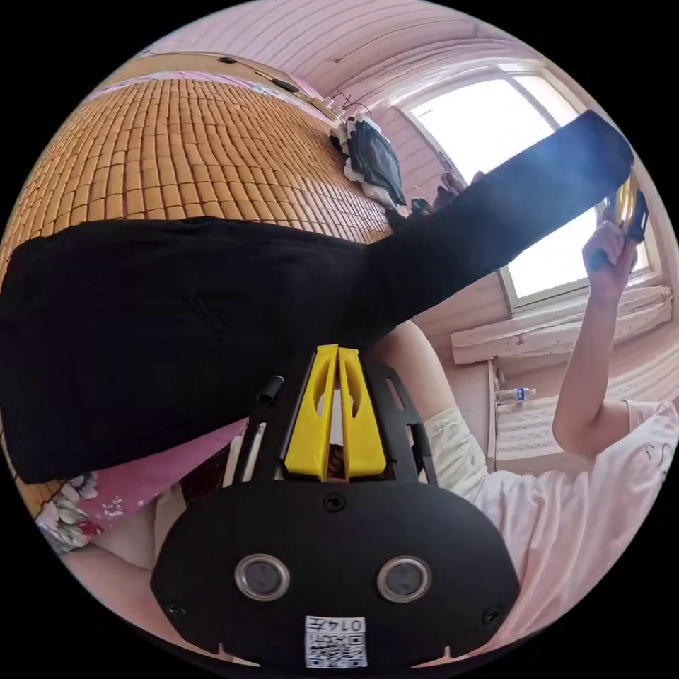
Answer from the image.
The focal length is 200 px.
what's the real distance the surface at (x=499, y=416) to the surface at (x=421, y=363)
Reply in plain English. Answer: That's roughly 39.7 inches.
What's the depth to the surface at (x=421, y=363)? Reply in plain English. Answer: It's 12.9 inches away.
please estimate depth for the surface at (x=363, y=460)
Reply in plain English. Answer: Roughly 2.5 inches.
